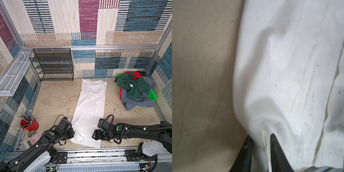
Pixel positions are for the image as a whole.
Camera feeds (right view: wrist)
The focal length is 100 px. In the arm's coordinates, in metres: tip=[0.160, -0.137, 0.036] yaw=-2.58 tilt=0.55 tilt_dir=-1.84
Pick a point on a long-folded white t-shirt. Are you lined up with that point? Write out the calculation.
Long-folded white t-shirt: pixel (300, 66)
Spot straight below the gripper: (260, 138)
Gap right in the image ≈ 0.062 m
Gap up in the image ≈ 0.067 m
Image right, in the arm's axes = (cos(yaw), sin(yaw)) = (cos(-2.58), sin(-2.58)) = (-0.846, -0.533)
Image up, in the arm's axes = (-sin(yaw), cos(yaw)) = (0.533, -0.846)
Move = gap right * image right + gap up * image up = 0.062 * (-0.846, -0.533) + 0.067 * (0.533, -0.846) = (-0.017, -0.090) m
Target = tip + move = (0.160, -0.137) + (-0.017, -0.090) = (0.143, -0.227) m
Distance to move = sqrt((-0.017)^2 + (-0.090)^2) = 0.092 m
Lined up (within 0.02 m)? 0.092 >= 0.02, so no
